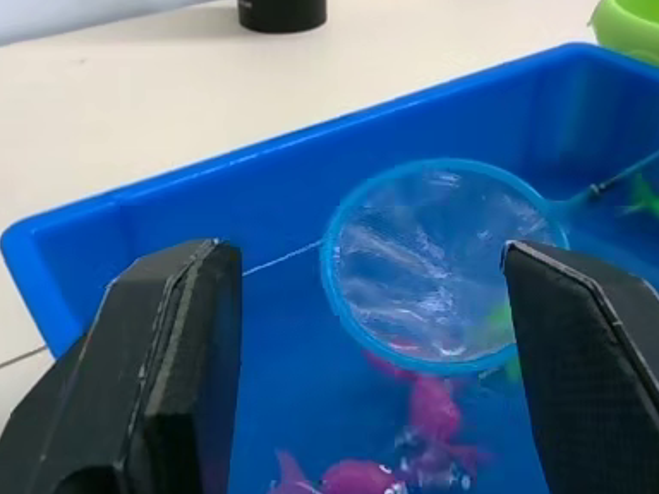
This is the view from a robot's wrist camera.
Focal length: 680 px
Who's closer to the camera, the point at <103, 215> or the point at <517, 313>? the point at <517, 313>
Who's closer to the camera, the point at <556, 361> or the point at <562, 54>? the point at <556, 361>
Who's closer to the camera, the point at <254, 155> or the point at <520, 141>? the point at <254, 155>
In this picture, how far from the camera is the point at <630, 451>? approx. 61mm
Not the pixel distance, the real one: how far is the point at <556, 361> from the point at <562, 54>? approx. 291mm
